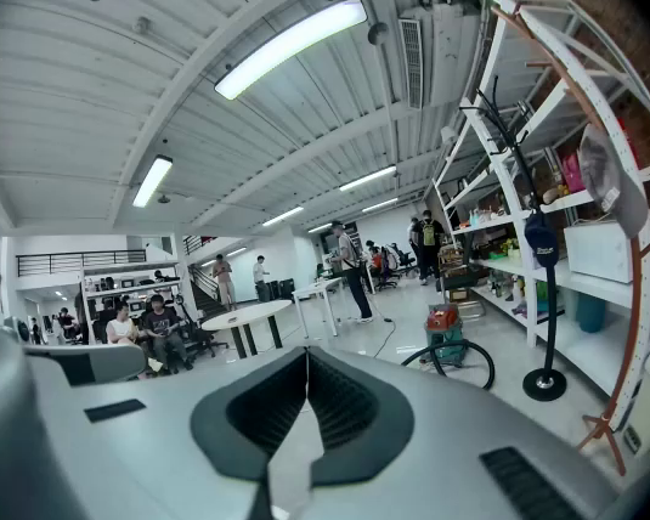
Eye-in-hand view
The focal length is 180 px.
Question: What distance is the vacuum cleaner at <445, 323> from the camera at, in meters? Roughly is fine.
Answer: It's 1.33 m away.

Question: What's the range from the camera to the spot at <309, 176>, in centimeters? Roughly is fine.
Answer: Roughly 381 cm from the viewpoint.

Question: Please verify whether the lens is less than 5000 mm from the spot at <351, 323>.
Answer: Yep.

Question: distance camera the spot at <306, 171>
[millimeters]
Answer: Roughly 3579 mm.

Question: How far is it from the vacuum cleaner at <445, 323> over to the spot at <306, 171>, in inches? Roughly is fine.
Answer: I get 138 in.

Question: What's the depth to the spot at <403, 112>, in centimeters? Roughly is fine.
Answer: About 211 cm.

